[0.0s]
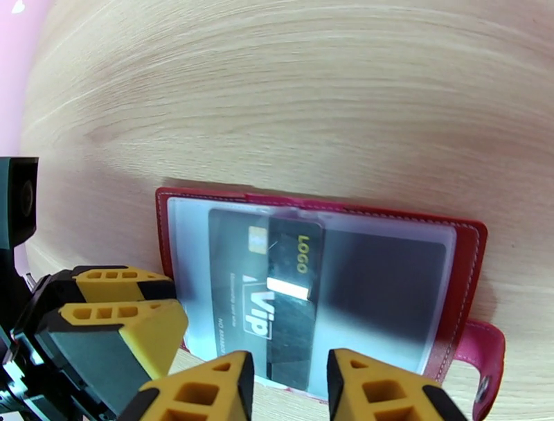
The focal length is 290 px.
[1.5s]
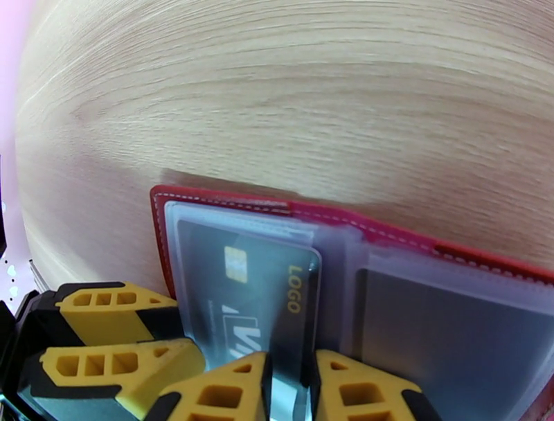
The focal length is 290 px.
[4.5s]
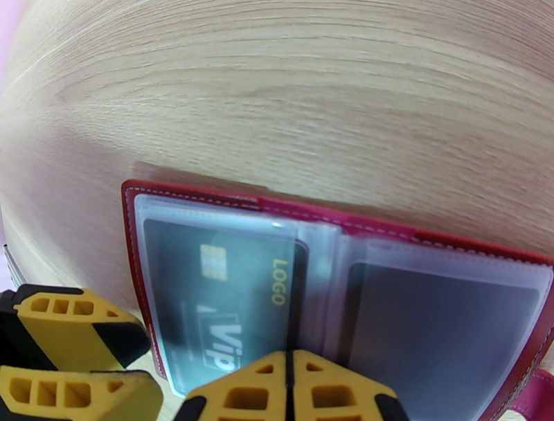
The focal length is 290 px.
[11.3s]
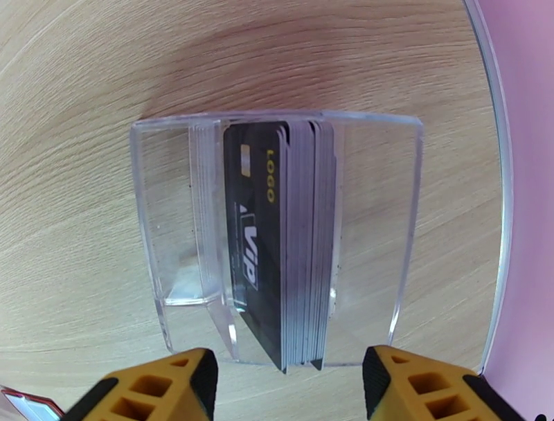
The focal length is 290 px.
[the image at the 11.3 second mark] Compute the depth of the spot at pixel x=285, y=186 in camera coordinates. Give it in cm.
8.1
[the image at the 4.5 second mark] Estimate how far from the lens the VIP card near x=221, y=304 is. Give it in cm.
9.2
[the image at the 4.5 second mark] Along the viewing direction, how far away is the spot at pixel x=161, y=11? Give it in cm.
8.2
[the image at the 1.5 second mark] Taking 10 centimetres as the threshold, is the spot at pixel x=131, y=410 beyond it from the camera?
No.
